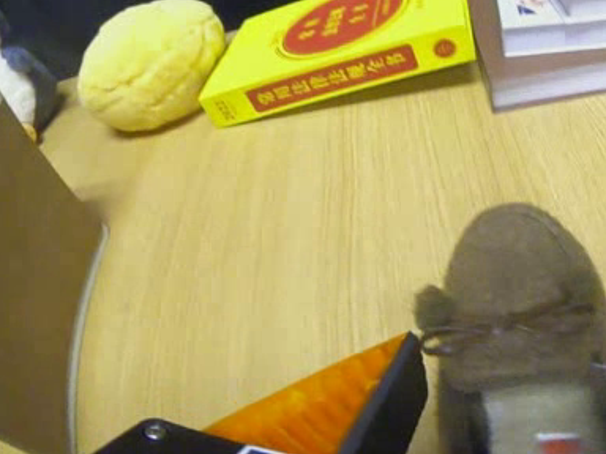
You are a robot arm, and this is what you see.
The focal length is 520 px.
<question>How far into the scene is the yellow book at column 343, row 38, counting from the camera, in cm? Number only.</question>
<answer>44.4</answer>
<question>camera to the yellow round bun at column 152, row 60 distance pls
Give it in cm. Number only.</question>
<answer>47.7</answer>
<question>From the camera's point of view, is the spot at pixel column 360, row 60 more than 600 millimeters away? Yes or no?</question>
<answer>no</answer>
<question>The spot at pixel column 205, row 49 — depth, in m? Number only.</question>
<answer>0.505</answer>
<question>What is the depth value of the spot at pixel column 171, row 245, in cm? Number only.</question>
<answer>42.3</answer>
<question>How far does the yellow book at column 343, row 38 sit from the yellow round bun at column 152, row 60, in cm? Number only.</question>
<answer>19.4</answer>
